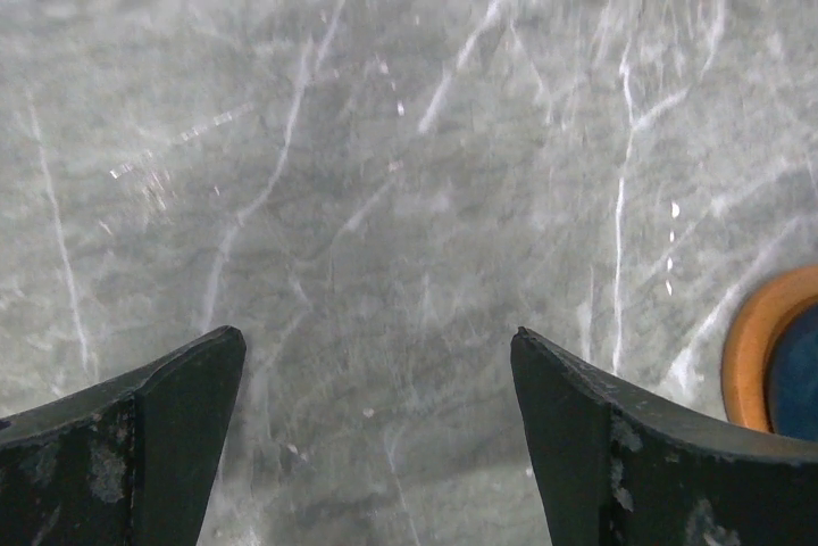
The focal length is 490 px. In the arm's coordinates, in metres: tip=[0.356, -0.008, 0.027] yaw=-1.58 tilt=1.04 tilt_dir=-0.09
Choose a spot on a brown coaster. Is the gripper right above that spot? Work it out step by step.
Brown coaster: pixel (811, 283)
Where the gripper would land: (369, 335)
Gap right in the image ~ 0.169 m
Gap up in the image ~ 0.022 m
Image right, in the arm's axes = (cos(yaw), sin(yaw)) = (cos(-1.58), sin(-1.58)) = (-0.009, -1.000)
Image up, in the arm's axes = (-sin(yaw), cos(yaw)) = (1.000, -0.009)
Move = gap right * image right + gap up * image up = 0.169 * (-0.009, -1.000) + 0.022 * (1.000, -0.009) = (0.020, -0.169) m
Target = tip + move = (0.356, -0.008) + (0.020, -0.169) = (0.376, -0.177) m
Distance to move = sqrt(0.020**2 + (-0.169)**2) = 0.170 m
Lined up (within 0.02 m)? 0.170 >= 0.02, so no
